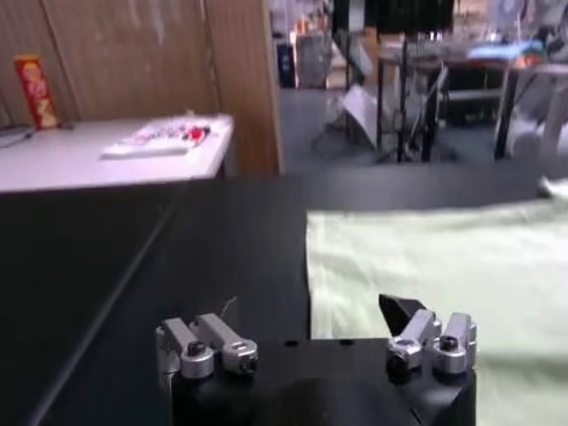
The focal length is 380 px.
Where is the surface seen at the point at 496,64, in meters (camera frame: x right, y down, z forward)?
(1.002, -0.698, 1.749)

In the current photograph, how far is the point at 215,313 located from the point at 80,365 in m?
0.12

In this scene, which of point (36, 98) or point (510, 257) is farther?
point (36, 98)

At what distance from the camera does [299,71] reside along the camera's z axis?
21.076ft

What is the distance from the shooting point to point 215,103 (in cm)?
145.6

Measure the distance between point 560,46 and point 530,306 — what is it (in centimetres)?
264.0

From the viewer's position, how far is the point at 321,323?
33.7 cm

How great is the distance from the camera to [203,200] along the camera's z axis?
59.8 centimetres

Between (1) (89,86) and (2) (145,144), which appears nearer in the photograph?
(2) (145,144)

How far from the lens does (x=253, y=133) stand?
1.23 meters

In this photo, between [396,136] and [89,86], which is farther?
[396,136]

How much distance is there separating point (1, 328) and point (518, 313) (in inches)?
18.95

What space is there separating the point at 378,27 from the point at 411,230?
2.06m

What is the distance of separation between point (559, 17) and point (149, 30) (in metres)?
2.59

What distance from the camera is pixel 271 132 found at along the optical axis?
1.12m

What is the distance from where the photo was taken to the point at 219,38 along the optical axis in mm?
1285

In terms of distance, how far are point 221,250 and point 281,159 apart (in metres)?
0.71

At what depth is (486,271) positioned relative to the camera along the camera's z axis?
385 millimetres

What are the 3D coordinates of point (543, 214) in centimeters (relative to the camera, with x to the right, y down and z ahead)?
(33.1, 0.2, 47.3)

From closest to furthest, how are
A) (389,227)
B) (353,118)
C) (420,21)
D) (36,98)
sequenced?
(389,227), (36,98), (420,21), (353,118)

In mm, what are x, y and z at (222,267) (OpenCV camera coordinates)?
(-69, 62, 431)

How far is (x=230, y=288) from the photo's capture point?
1.300 feet

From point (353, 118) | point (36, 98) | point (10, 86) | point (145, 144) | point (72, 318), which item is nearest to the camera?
point (72, 318)
